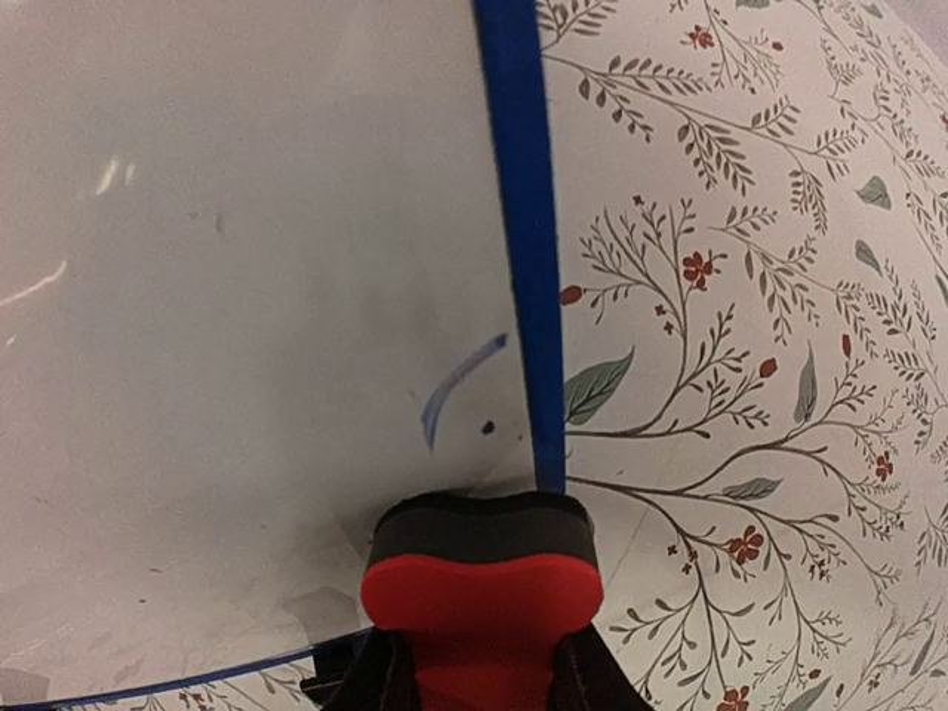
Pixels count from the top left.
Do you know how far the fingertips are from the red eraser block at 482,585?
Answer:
0.030 m
